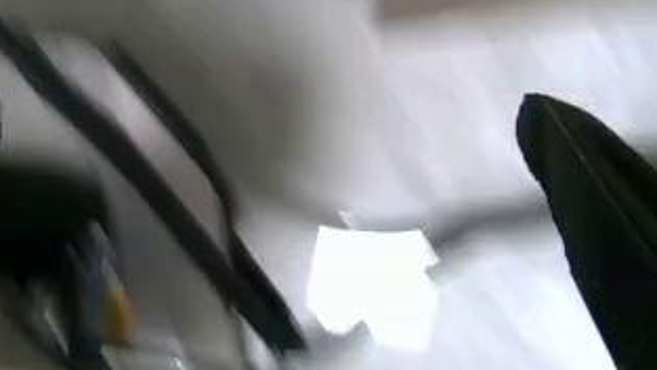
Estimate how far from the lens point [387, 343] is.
About 31.2 inches from the camera.
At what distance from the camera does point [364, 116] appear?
Approximately 28.5 inches.
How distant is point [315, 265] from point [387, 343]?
I get 4.7 inches.
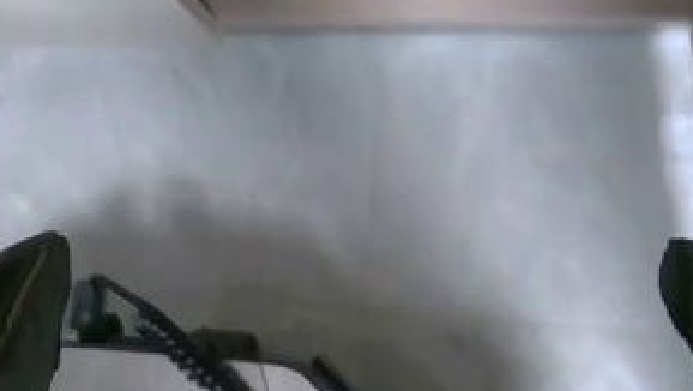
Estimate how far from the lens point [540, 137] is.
About 27.9 inches from the camera.
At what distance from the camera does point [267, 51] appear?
Approximately 29.9 inches.
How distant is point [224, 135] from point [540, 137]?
I get 11.6 inches.
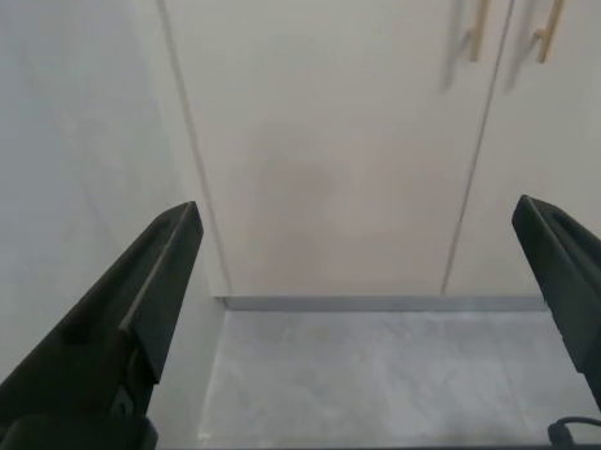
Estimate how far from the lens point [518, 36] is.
About 18.4 inches from the camera.
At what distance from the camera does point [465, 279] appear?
Approximately 28.6 inches.
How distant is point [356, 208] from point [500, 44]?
I get 11.0 inches.
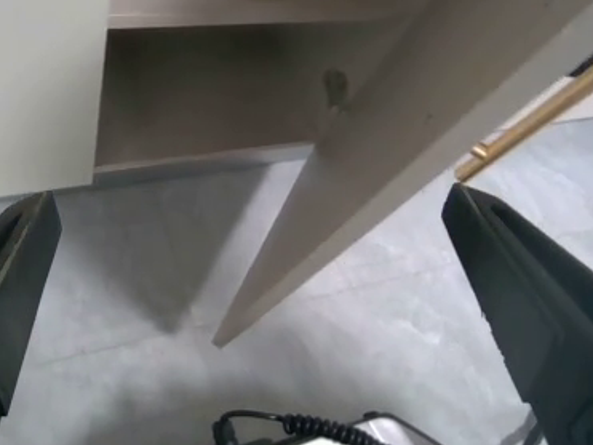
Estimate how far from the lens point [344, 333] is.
About 34.8 inches from the camera.
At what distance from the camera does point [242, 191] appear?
Approximately 35.5 inches.
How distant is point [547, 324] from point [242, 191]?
I get 32.4 inches.
